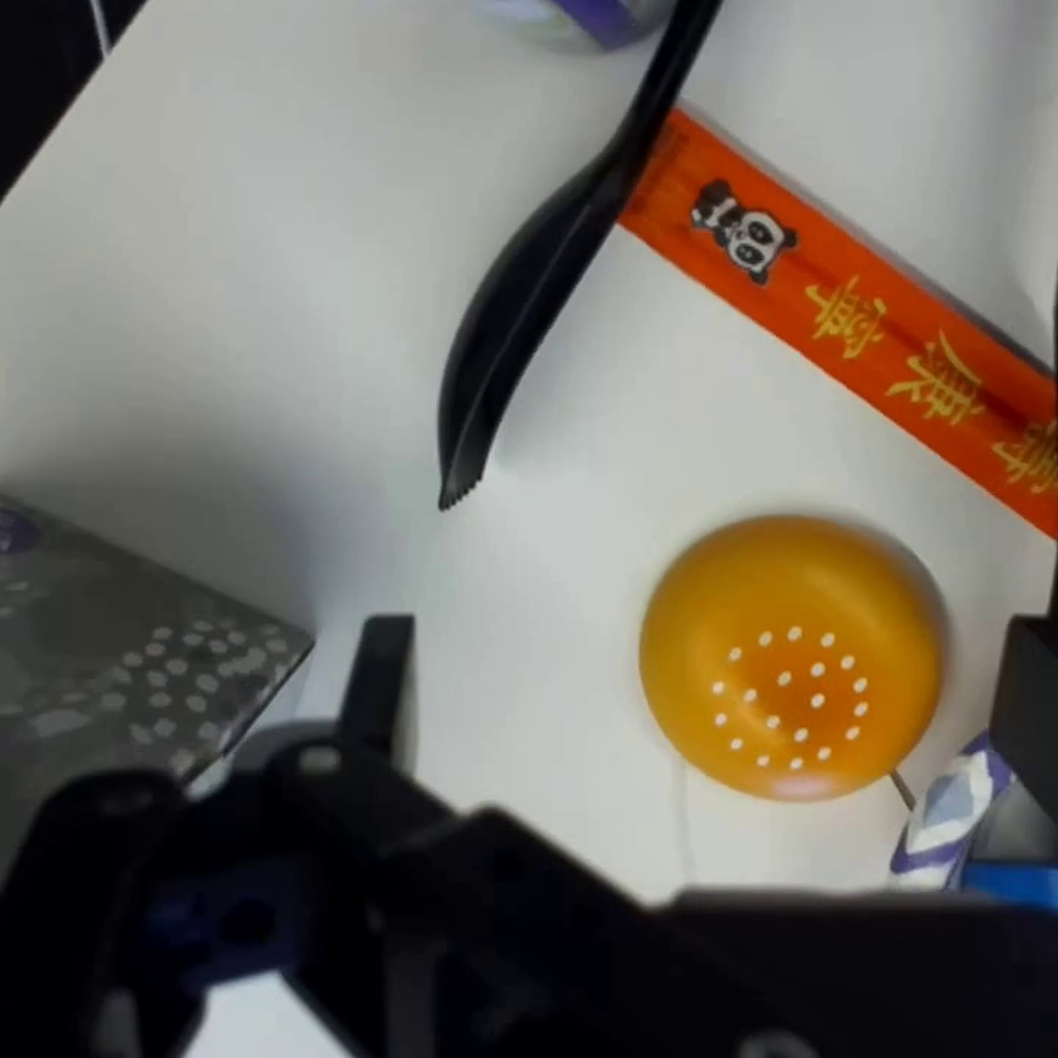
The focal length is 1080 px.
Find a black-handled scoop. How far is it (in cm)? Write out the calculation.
Position in the image: (548, 252)
Endpoints: (525, 224), (591, 259)
Span in the image = √((591 - 525)² + (259 - 224)²) = 75 px
Real span ≈ 1.7 cm
Distance from the camera = focal length · real span / span in the image = 1080 · 1.7 / 75 = 24.5 cm
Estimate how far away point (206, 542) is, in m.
0.299
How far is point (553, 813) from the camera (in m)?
0.303
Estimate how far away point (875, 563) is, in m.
0.258
